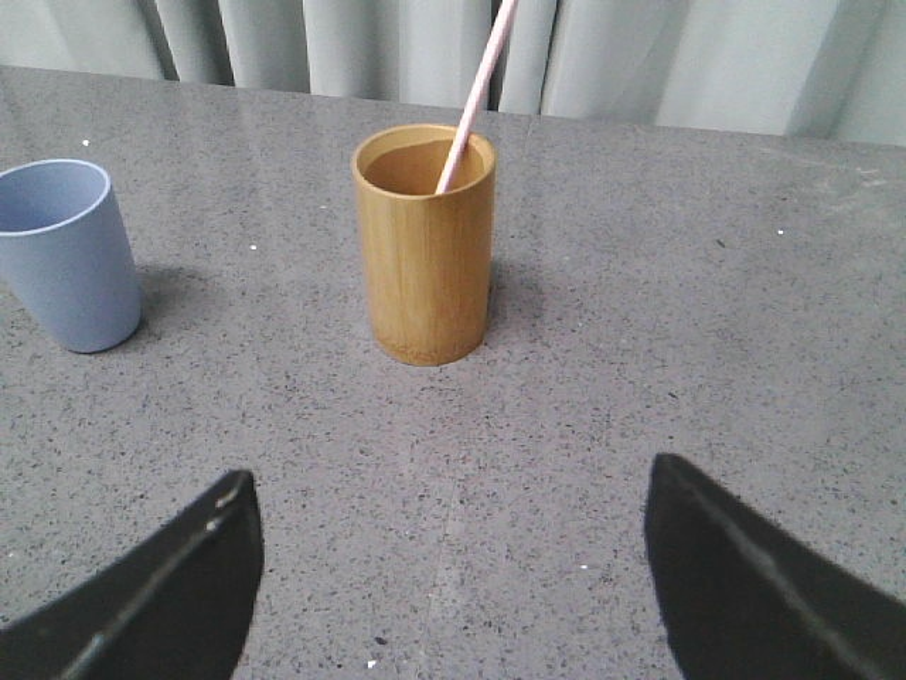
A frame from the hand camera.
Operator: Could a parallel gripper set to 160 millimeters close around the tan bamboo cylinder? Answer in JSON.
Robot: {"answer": true}
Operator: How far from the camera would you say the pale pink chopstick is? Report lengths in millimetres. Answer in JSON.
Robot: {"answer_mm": 401}
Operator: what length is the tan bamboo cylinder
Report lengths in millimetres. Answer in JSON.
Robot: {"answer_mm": 147}
